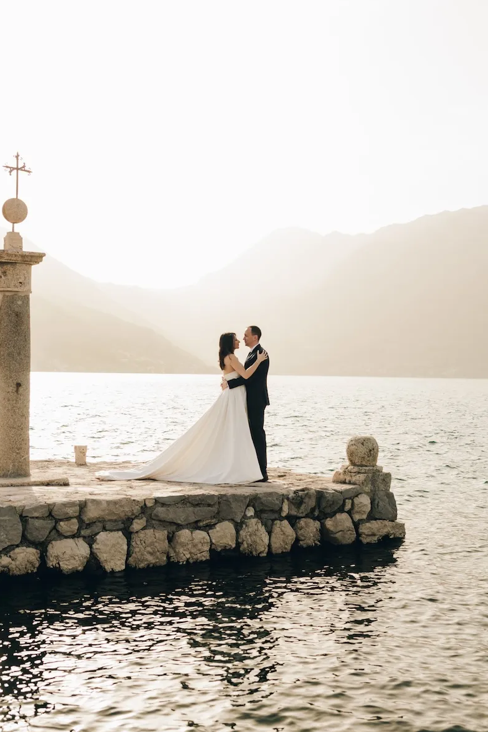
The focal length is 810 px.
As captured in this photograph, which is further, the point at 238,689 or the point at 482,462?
the point at 482,462

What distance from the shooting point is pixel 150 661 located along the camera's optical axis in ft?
27.0

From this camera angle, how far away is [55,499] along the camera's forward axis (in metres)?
11.2

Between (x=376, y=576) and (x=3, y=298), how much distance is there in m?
7.22

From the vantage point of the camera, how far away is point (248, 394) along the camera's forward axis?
14.0 meters

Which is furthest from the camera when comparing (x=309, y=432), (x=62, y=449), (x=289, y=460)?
(x=309, y=432)

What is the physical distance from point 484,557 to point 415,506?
6425 millimetres

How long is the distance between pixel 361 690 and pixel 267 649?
1.33 metres

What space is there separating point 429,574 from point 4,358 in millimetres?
7414

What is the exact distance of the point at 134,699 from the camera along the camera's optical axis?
23.8 ft

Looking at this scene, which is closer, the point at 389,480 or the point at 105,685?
the point at 105,685

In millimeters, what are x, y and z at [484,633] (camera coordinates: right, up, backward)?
(2826, -3143, -9515)

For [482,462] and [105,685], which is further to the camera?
[482,462]

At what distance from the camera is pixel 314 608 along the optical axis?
33.9 ft

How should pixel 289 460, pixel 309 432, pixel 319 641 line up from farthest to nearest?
pixel 309 432 > pixel 289 460 > pixel 319 641

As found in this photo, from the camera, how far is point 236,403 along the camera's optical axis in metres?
14.0

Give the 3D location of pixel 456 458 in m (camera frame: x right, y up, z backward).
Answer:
(9.06, -3.95, -34.66)

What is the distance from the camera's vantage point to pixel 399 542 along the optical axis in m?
14.8

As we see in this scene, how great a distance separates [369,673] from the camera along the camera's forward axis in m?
8.08

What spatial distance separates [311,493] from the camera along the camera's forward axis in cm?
1360

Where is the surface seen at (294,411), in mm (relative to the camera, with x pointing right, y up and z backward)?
(4889, -4495, -79249)

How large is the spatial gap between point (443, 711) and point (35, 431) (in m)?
48.4

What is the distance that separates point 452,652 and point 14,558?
5641 mm
